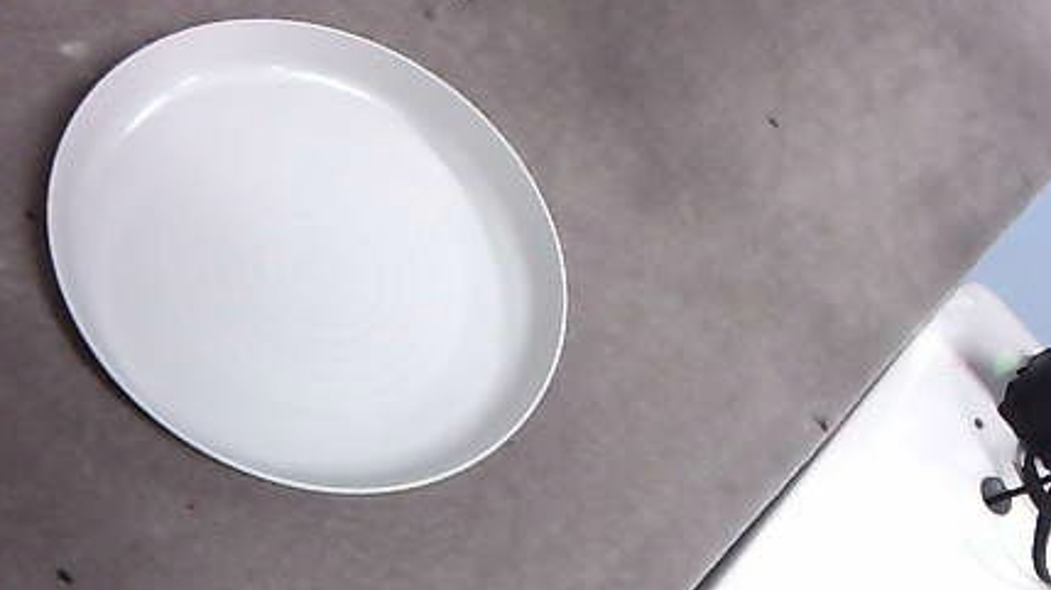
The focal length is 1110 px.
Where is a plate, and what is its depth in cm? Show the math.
Position in the image: (307, 250)
Edge pixels: (117, 66), (498, 446)
Size in the image = sqrt((498 - 117)^2 + (446 - 66)^2) = 538 px
Actual size: about 18.8 cm
Depth = focal length * actual size / size in the image = 1110 * 18.8 / 538 = 38.8 cm
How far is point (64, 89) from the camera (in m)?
0.392
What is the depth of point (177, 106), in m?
0.405
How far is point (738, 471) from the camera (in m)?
0.483
